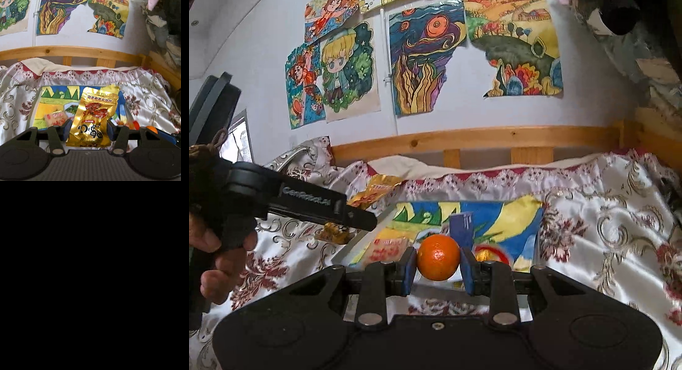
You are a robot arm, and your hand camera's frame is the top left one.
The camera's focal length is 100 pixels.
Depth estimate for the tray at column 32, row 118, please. About 0.309m from the camera.
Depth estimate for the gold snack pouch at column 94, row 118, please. About 0.151m from the camera.
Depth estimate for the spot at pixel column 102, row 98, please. About 0.172m from the camera.
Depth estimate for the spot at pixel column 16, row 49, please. About 0.413m from the camera.
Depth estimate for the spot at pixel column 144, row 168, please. About 0.038m from the camera.
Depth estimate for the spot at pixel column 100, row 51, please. About 0.545m from the camera.
